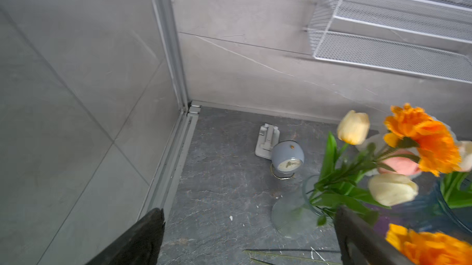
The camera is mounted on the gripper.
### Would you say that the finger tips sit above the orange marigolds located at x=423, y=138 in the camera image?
no

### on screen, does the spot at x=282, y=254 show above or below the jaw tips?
below

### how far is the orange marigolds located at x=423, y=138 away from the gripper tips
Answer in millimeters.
207 millimetres

